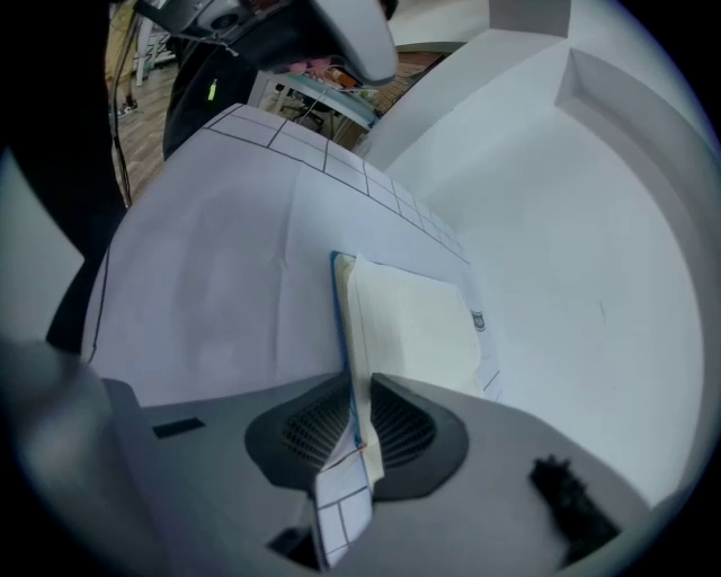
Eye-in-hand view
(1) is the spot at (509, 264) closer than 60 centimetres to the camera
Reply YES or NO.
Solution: YES.
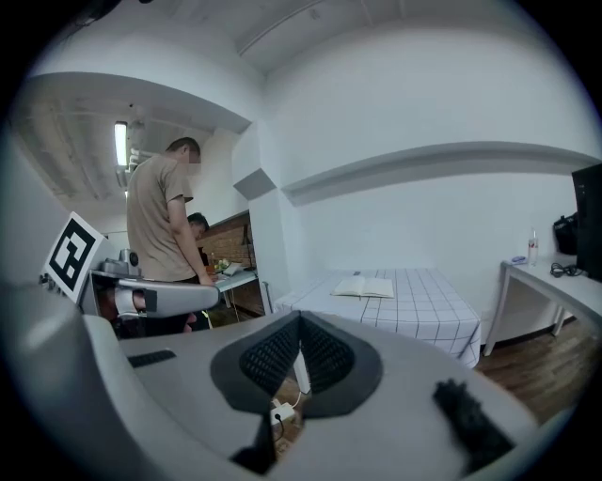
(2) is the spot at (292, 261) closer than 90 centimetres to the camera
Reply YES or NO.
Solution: NO.
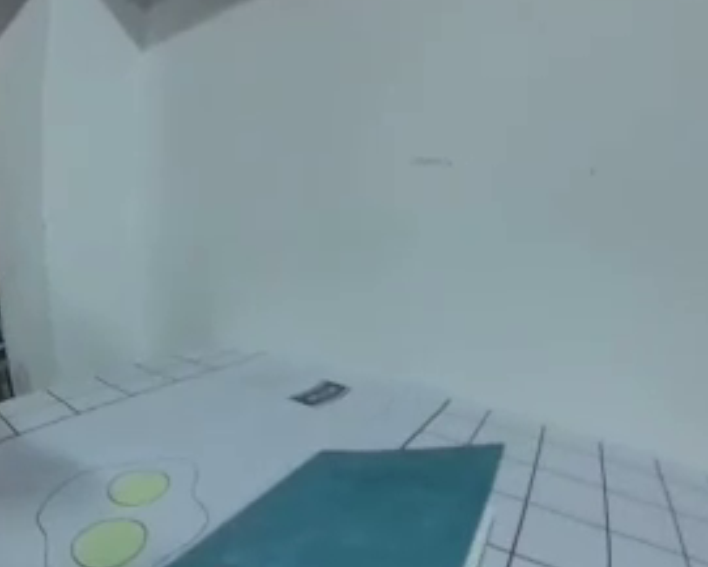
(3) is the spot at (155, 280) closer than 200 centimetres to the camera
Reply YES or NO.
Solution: YES.
